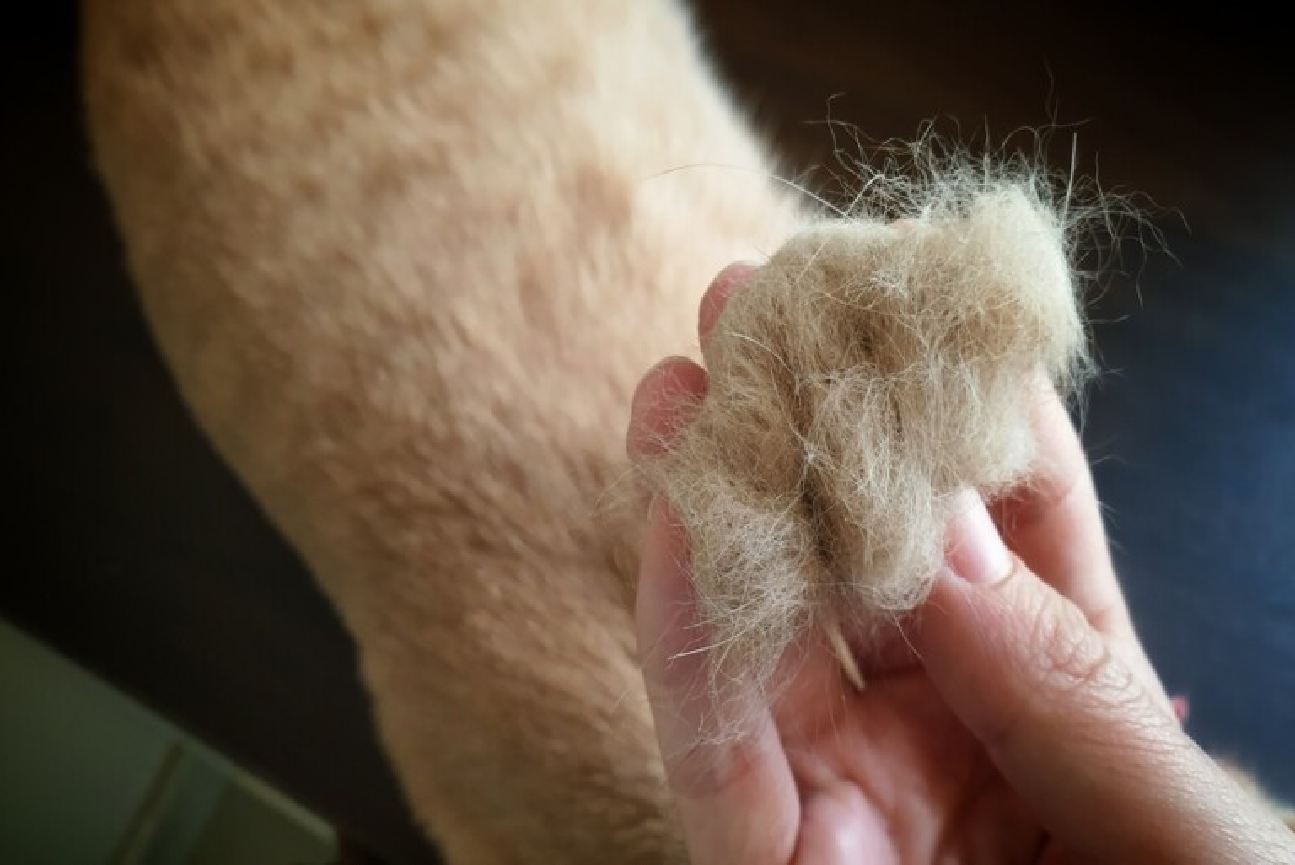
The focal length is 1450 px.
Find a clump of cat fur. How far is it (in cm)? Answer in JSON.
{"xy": [870, 407], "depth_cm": 20.8}
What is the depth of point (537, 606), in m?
0.281
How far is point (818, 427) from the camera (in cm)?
20.7
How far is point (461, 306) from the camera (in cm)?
29.5
